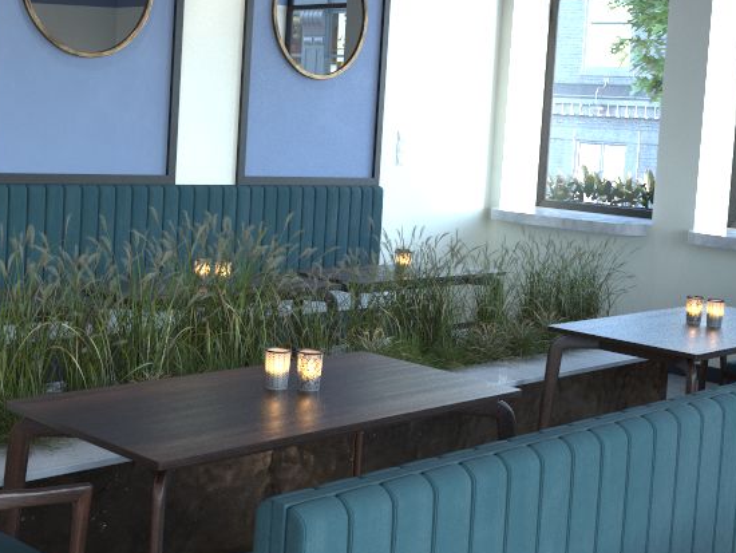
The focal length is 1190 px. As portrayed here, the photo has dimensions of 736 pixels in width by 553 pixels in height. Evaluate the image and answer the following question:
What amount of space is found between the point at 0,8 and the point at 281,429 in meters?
3.72

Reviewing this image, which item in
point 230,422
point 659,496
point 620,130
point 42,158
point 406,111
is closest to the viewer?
point 659,496

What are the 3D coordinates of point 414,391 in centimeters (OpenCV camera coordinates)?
(14, 35, 371)

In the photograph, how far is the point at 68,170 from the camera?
21.0 feet

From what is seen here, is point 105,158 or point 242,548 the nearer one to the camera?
point 242,548

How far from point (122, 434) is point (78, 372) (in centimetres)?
120

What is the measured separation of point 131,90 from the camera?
21.8 ft

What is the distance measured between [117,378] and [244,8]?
346 centimetres

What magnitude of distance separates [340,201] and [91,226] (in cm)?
196

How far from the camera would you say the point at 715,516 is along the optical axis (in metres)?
2.99

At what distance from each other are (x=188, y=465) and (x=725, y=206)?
615 centimetres

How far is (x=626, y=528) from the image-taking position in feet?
8.74

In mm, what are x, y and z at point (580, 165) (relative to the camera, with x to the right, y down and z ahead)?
(1639, -862, 9214)

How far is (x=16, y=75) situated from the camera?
6093 millimetres

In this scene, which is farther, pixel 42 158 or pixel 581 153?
pixel 581 153

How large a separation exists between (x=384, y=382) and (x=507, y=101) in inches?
220

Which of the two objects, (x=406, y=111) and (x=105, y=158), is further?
(x=406, y=111)

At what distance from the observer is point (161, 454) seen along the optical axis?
285 cm

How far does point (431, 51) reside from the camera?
8483mm

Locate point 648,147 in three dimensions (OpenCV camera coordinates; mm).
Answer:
(2070, -953, 8812)

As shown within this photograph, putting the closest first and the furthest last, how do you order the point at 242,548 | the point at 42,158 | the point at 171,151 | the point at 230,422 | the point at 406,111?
the point at 230,422 < the point at 242,548 < the point at 42,158 < the point at 171,151 < the point at 406,111

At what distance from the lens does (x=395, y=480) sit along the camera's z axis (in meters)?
2.11

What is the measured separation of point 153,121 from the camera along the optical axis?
6774 mm
